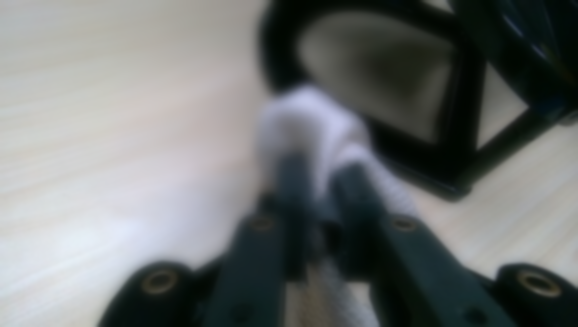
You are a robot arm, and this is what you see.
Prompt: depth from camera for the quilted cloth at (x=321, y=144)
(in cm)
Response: Along the camera's viewing axis, the quilted cloth at (x=321, y=144) is 9.9 cm out.

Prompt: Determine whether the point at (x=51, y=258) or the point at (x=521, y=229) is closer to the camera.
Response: Between the point at (x=51, y=258) and the point at (x=521, y=229), the one more in the foreground is the point at (x=51, y=258).

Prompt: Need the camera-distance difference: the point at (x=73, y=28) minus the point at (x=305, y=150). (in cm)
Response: The depth of the point at (x=73, y=28) minus the depth of the point at (x=305, y=150) comes out to 16.4 cm.

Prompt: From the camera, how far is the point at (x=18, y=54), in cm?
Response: The point at (x=18, y=54) sits 24.7 cm from the camera.

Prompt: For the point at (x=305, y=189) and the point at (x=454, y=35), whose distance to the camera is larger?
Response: Given the point at (x=305, y=189) and the point at (x=454, y=35), the farther one from the lens is the point at (x=454, y=35).

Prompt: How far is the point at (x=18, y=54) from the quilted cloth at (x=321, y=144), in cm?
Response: The estimated distance from the quilted cloth at (x=321, y=144) to the point at (x=18, y=54) is 29.2 cm.

